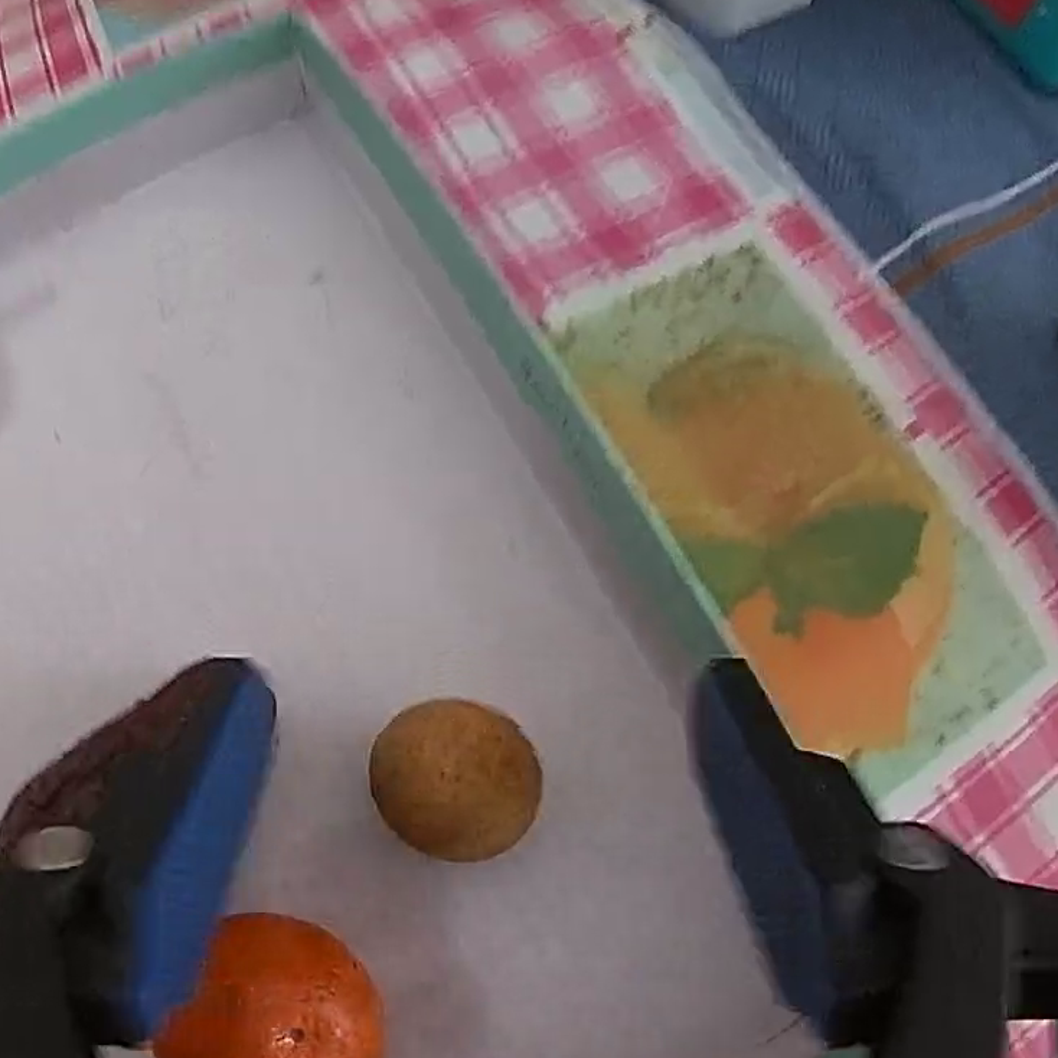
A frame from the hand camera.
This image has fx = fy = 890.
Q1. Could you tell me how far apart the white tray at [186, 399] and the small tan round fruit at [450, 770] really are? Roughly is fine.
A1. Approximately 0.09 m

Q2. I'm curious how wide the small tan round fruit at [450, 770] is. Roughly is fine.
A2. Approximately 0.03 m

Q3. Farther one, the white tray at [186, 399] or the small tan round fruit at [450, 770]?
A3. The white tray

